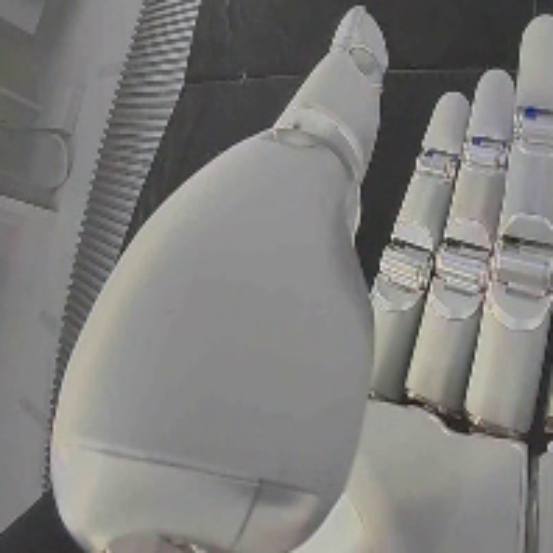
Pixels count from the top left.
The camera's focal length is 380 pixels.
**Question:** As seen in the photo, which lies farther from the camera: the surface at (29, 330) or the surface at (182, 82)?
**Answer:** surface at (29, 330)

**Question:** From this vantage point, how far off is the surface at (12, 54), in meters? Leave out the unit.
**Answer:** 1.60

**Question:** How far off is the surface at (37, 462) from whoever took this picture, in meters? Leave out the unit.
**Answer:** 1.76

**Question:** Does the gap between the lens and the surface at (261, 20) exceed 0.6 m? True or false?
**Answer:** True

**Question:** Depth estimate for the surface at (216, 90), please. Use meters. Leave out the unit.
**Answer:** 1.10

